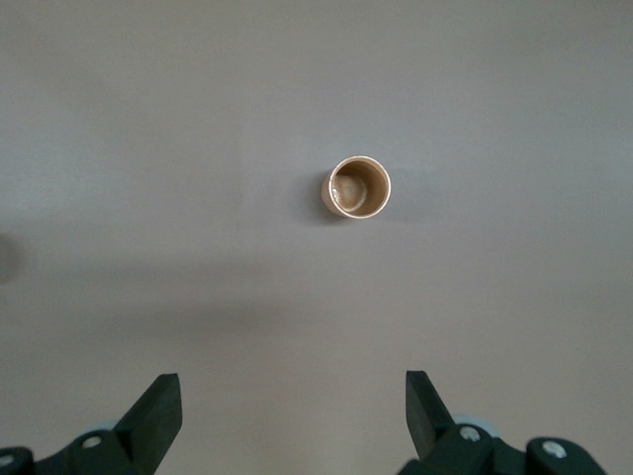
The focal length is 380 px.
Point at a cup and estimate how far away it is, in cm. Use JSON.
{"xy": [357, 188], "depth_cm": 61.4}
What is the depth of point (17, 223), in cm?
59.2
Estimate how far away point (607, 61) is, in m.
0.63
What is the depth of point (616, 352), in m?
0.68
